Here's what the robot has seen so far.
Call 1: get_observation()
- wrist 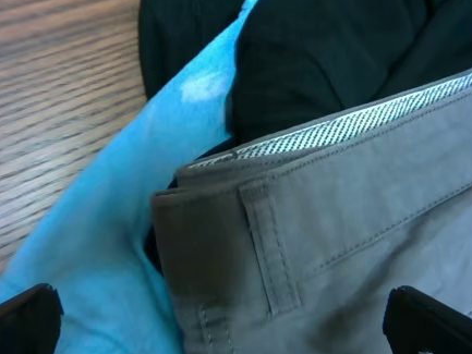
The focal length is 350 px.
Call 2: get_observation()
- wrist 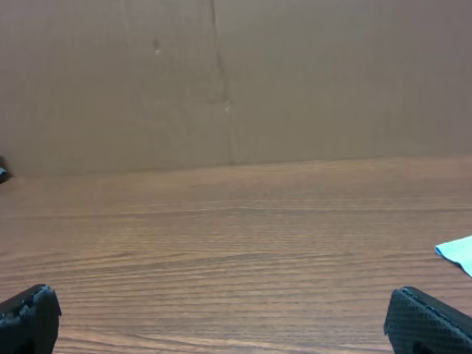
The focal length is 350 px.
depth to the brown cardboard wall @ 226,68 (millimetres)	572
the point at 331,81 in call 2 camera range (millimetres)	561
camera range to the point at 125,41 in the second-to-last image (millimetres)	145
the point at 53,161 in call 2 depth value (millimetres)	695
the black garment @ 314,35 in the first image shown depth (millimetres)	150
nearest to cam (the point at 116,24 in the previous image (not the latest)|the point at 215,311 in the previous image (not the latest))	point at 215,311 in the previous image (not the latest)
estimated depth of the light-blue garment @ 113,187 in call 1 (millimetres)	133
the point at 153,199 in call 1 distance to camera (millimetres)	123
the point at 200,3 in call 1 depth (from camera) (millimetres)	146
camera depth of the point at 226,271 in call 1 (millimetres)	122
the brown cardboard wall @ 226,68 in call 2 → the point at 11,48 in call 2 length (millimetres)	381
